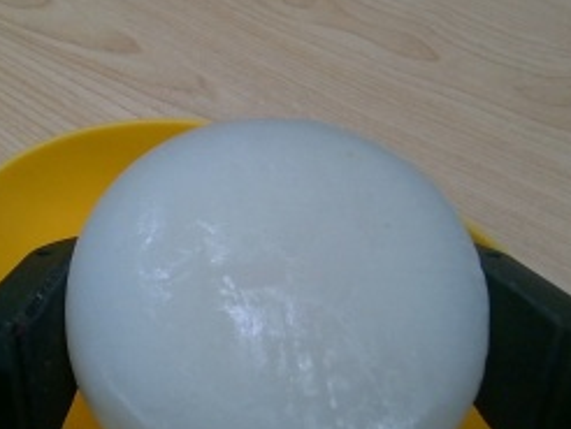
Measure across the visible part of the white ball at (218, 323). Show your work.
Real size: about 6.3 cm
Endpoints: (68, 323), (486, 323)
Size in pixels = 486 - 68 = 418 px
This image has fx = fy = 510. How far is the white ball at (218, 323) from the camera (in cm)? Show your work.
Distance = focal length * real size / size in pixels = 510 * 6.3 / 418 = 7.7 cm
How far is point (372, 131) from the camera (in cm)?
17.2
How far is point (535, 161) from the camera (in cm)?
16.2
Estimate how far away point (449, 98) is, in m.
0.175
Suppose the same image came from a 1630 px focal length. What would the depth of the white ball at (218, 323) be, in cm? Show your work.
Distance = focal length * real size / size in pixels = 1630 * 6.3 / 418 = 24.6 cm
